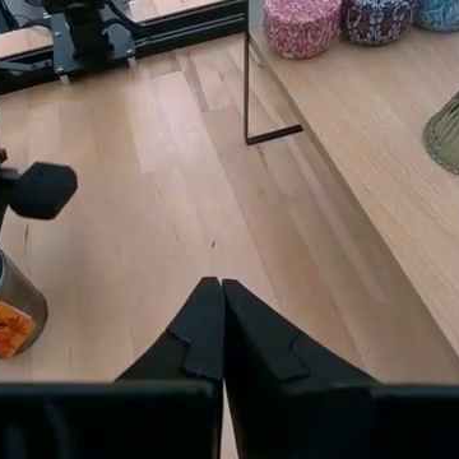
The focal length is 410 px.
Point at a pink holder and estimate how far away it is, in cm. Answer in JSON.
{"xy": [301, 21], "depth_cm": 32.0}
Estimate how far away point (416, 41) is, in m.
0.345
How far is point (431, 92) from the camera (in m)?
0.308
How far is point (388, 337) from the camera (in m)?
0.351
